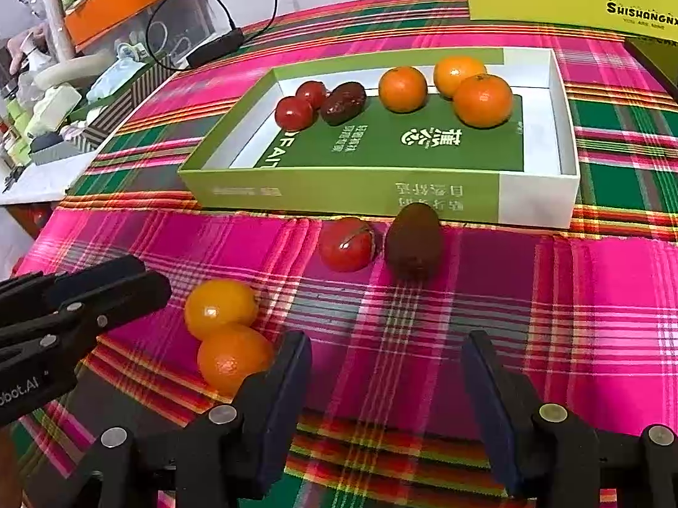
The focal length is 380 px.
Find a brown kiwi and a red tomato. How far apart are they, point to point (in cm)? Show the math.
Brown kiwi: at (412, 240), depth ≈ 17.3 cm
Red tomato: at (347, 243), depth ≈ 18.2 cm
Gap in the image plane ≈ 3.0 cm
Depth gap = 18.2 − 17.3 = 0.9 cm
Total distance = √(gap in the image plane² + depth gap²) = √(3.0² + 0.9²) = 3.1 cm
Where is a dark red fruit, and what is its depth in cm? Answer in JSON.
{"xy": [344, 102], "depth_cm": 27.1}
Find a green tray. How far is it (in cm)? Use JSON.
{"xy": [323, 194], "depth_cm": 20.9}
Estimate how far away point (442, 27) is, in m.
0.389
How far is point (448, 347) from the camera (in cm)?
15.9
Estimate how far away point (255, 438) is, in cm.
6.9
